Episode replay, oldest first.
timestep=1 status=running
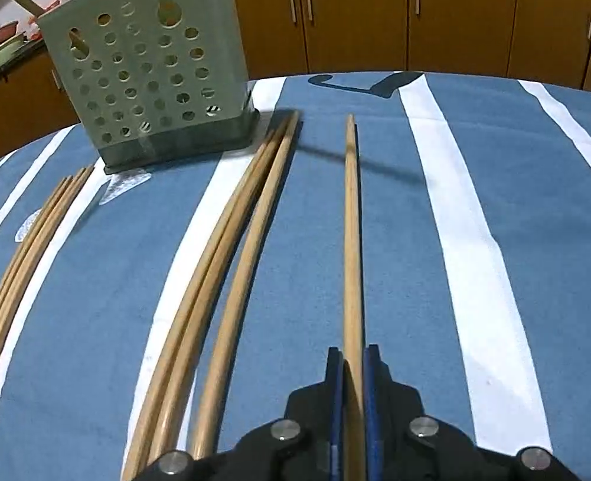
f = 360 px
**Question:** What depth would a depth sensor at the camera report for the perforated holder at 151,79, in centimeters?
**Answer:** 21.0 centimetres

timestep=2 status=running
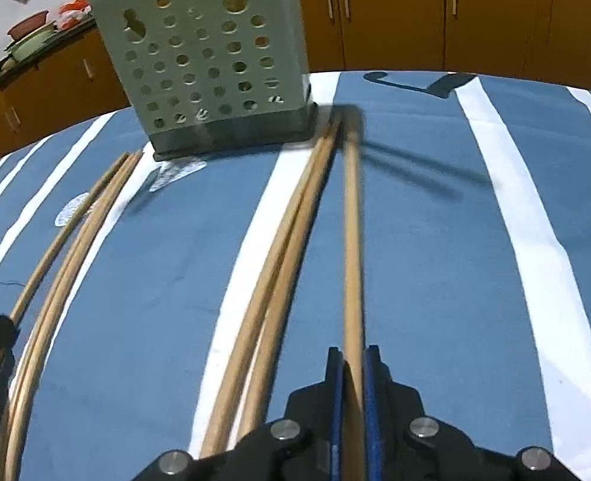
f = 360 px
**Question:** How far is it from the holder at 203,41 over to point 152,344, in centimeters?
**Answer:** 17.4 centimetres

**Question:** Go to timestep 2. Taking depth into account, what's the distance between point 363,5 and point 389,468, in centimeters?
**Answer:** 136.6 centimetres

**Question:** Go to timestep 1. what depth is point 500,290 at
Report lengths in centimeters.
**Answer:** 13.7 centimetres

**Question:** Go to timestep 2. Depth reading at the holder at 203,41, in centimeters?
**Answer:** 19.7 centimetres

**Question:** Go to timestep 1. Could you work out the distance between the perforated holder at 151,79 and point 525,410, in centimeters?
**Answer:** 26.8 centimetres

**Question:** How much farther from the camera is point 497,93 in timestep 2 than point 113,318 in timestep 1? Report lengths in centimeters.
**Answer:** 10.1 centimetres

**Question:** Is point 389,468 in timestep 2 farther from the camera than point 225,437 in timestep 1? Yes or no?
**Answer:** No

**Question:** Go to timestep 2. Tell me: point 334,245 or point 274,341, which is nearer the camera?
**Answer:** Point 274,341

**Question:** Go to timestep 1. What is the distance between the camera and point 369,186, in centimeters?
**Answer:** 19.8 centimetres

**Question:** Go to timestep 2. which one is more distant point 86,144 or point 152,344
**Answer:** Point 86,144

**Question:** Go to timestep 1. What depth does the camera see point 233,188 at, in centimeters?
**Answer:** 21.7 centimetres

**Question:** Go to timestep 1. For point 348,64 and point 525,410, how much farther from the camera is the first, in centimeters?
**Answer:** 116.2 centimetres

